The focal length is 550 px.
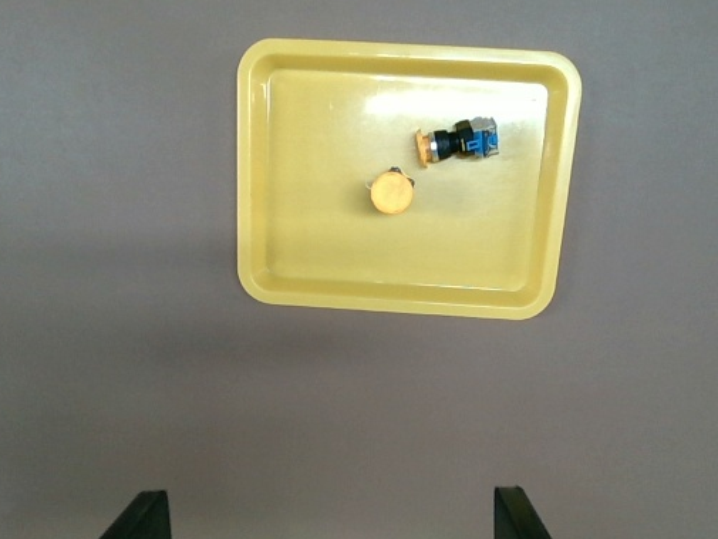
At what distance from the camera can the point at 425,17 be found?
54.8 centimetres

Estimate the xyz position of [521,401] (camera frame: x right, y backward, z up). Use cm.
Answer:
(18.4, -61.4, -15.0)

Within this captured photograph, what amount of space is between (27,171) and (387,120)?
0.40 meters

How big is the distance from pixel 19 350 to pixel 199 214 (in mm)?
282

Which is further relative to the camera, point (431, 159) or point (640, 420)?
point (640, 420)

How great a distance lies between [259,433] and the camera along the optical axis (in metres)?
0.65

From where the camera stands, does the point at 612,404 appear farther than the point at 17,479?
No

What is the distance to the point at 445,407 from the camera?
623 mm

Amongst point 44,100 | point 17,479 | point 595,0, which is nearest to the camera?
point 595,0

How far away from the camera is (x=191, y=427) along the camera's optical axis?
2.137ft

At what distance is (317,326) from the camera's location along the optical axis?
0.62 m

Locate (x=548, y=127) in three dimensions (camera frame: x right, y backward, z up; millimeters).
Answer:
(190, -556, 142)

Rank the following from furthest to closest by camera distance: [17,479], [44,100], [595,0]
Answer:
[17,479], [44,100], [595,0]

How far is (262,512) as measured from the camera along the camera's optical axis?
0.67m

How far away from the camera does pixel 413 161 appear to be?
577 millimetres

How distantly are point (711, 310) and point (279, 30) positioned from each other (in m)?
0.54

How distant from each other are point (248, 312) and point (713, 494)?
1.905 feet

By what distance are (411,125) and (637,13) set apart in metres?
0.24

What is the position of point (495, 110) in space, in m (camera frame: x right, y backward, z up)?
(0.138, -0.560, 0.160)

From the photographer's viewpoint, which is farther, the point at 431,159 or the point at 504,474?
the point at 504,474

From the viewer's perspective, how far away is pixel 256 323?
2.036 ft

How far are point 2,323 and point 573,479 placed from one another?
696 millimetres

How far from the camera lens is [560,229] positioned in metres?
0.56
